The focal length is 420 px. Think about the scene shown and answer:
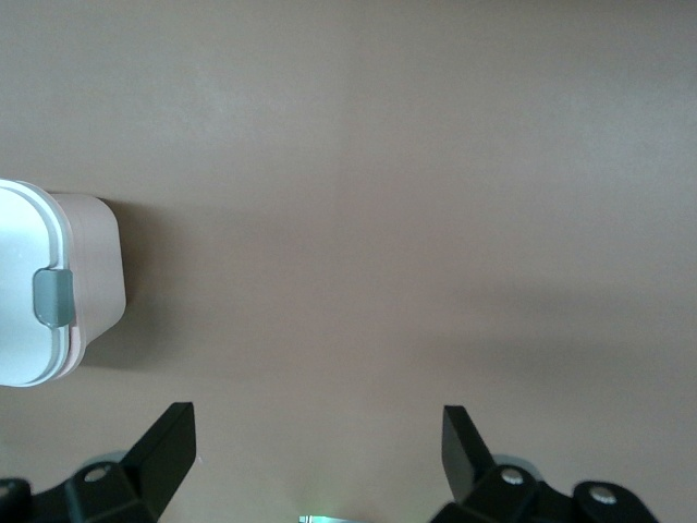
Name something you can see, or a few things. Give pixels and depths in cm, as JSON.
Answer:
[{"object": "box", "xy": [97, 267], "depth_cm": 52.7}]

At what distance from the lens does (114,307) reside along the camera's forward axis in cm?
57.9

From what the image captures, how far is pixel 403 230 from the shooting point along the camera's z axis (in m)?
0.578

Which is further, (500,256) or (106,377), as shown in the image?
(106,377)

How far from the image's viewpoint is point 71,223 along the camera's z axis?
0.476 metres

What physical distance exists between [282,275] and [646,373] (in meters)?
0.537

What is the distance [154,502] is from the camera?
0.123 meters

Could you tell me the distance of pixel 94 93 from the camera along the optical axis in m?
0.568

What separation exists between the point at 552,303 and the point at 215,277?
47.9cm

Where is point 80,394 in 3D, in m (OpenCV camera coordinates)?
(-0.430, 0.209, 0.661)

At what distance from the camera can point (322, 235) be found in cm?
58.7

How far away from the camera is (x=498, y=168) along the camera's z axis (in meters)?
0.554

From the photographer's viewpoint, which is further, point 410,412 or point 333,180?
point 410,412

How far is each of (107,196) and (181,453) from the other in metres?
0.562

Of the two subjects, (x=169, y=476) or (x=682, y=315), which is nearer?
(x=169, y=476)

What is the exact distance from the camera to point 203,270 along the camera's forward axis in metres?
0.607

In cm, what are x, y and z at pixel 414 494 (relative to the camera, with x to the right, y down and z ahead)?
(9.9, 36.2, 65.7)

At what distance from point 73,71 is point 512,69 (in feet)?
1.904
